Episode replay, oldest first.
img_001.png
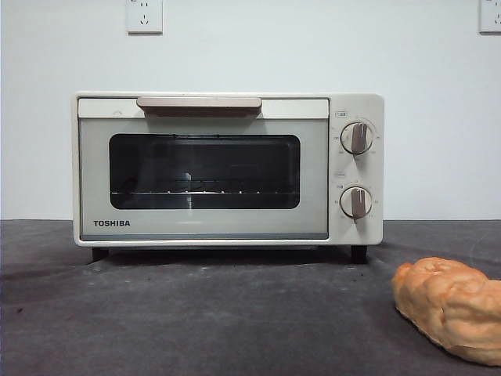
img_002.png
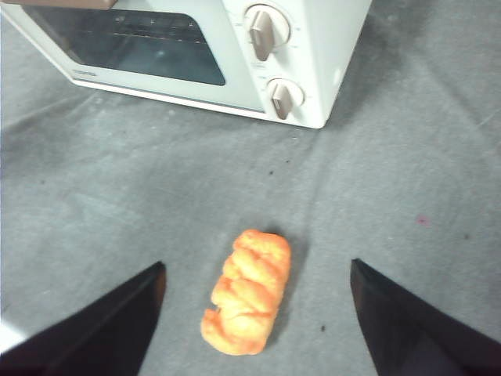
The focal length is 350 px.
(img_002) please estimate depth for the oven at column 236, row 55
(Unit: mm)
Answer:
around 312 millimetres
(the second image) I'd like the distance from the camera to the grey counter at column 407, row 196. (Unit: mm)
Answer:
around 338 millimetres
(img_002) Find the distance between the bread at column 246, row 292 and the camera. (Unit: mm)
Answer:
around 292 millimetres
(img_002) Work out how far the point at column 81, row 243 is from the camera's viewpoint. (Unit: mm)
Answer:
around 406 millimetres
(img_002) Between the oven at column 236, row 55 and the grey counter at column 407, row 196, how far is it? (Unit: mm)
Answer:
around 207 millimetres
